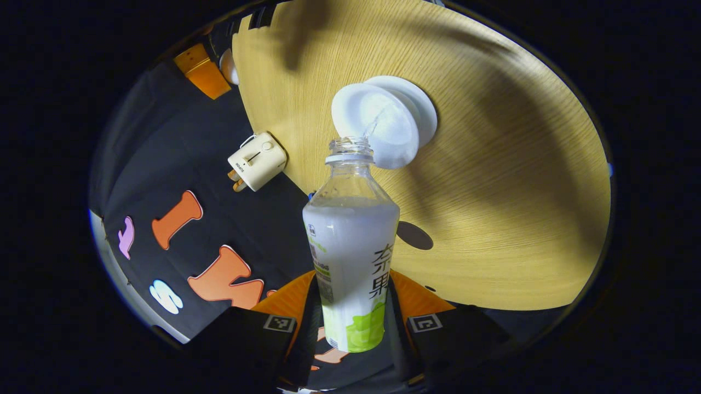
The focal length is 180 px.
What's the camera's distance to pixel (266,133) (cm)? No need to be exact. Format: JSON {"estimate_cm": 46}
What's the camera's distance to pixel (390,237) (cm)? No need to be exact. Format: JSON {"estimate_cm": 9}
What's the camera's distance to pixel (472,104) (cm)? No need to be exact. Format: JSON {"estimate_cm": 11}
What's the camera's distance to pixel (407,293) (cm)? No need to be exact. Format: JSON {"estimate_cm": 10}
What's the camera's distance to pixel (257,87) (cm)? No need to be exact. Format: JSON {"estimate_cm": 32}
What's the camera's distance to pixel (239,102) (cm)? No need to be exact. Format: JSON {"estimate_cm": 57}
